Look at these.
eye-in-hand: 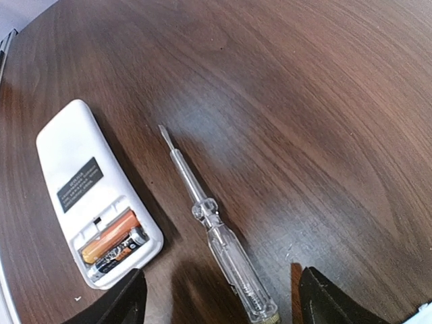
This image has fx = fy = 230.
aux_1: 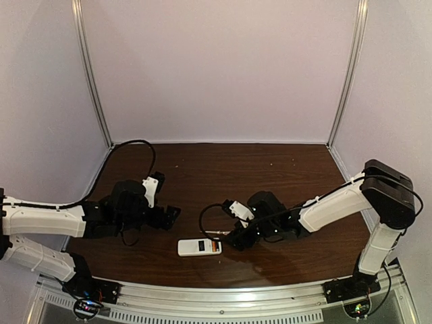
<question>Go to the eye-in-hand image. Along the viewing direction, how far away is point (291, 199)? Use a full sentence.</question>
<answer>Looking through the camera, point (291, 199) is about 4.7 in away.</answer>
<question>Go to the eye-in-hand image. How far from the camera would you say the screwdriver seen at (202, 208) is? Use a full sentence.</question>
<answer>From the lens, the screwdriver seen at (202, 208) is about 4.5 in away.</answer>
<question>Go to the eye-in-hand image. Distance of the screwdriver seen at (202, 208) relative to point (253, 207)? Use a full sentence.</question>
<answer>The screwdriver seen at (202, 208) lies at a distance from point (253, 207) of about 1.1 in.</answer>
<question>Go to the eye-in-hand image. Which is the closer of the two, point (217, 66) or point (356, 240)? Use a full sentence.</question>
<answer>Between point (217, 66) and point (356, 240), the one that comes first in depth is point (356, 240).</answer>
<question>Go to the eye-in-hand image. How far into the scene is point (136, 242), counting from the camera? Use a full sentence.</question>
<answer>The distance between the lens and point (136, 242) is 4.2 in.</answer>
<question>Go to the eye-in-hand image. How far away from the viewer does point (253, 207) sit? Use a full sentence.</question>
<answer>The range from the camera to point (253, 207) is 4.7 in.</answer>
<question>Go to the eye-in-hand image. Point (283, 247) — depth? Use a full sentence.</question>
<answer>The estimated depth of point (283, 247) from the camera is 4.3 in.</answer>
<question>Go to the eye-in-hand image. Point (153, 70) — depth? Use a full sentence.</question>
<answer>Point (153, 70) is at a depth of 6.7 in.</answer>
